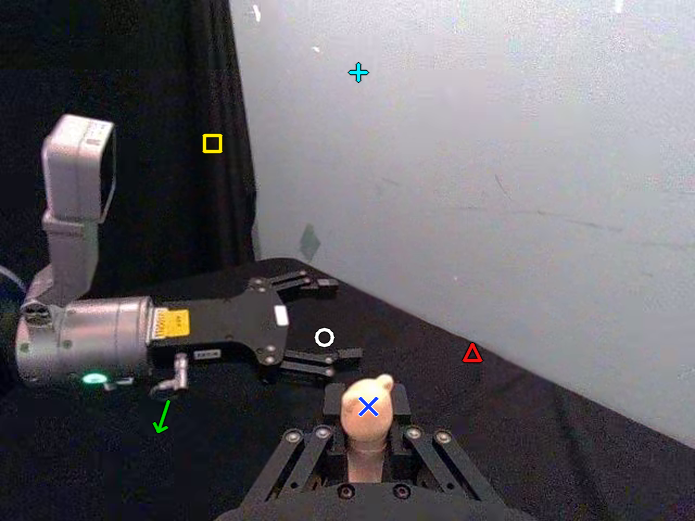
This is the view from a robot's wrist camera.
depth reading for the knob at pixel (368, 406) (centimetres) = 13
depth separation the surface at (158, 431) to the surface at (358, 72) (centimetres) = 20
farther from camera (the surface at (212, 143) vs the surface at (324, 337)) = surface at (212, 143)
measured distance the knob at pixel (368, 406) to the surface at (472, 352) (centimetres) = 41
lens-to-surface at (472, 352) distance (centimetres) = 51
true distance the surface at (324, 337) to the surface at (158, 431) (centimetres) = 23
